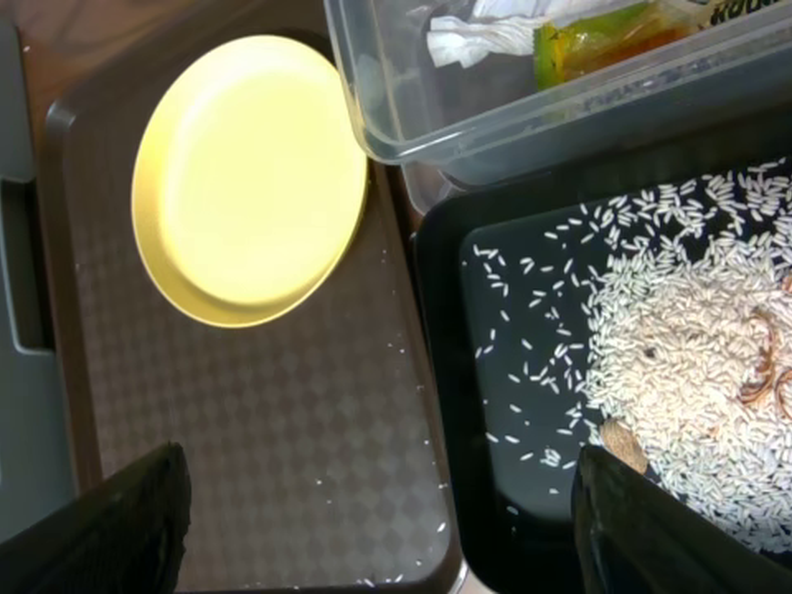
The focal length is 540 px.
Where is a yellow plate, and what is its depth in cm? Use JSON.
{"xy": [249, 167], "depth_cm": 35.7}
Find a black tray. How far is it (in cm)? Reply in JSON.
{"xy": [523, 558], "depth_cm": 27.1}
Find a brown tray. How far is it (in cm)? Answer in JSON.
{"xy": [292, 403], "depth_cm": 33.6}
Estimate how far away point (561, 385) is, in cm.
26.7
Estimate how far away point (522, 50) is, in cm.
26.6
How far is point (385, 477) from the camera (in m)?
0.306
